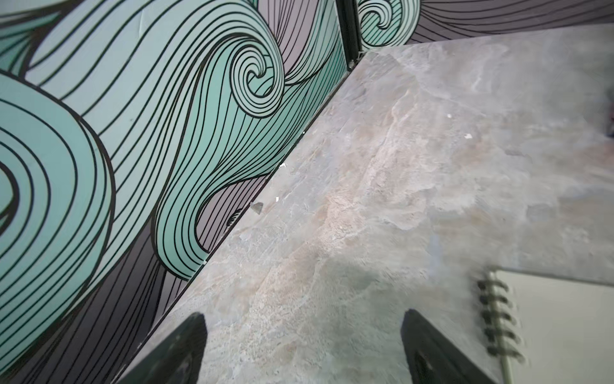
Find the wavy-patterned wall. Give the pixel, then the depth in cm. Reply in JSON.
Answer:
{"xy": [133, 166], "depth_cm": 23.7}

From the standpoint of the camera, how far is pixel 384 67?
0.40m

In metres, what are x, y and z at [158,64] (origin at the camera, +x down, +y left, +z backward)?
(-0.133, 0.157, -0.233)

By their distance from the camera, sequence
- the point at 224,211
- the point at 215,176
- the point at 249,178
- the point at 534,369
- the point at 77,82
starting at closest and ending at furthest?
the point at 534,369, the point at 77,82, the point at 215,176, the point at 224,211, the point at 249,178

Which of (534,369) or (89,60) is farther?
(89,60)

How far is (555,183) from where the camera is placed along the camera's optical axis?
185mm

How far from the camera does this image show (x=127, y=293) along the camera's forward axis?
0.26 metres

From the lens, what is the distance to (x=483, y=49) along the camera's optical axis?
324 millimetres

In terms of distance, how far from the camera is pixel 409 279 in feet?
0.59

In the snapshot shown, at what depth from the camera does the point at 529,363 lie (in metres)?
0.13

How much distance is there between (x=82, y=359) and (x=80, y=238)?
0.13 meters

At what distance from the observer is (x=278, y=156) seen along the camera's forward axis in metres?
0.40

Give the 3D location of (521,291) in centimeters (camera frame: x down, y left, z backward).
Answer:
(6.3, -15.3, -15.1)

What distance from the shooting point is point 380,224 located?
0.22 meters

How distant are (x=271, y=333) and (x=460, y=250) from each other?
0.578 feet

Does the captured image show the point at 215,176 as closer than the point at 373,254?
No

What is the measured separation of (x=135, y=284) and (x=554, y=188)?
44.1 centimetres

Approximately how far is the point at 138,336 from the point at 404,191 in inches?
14.51
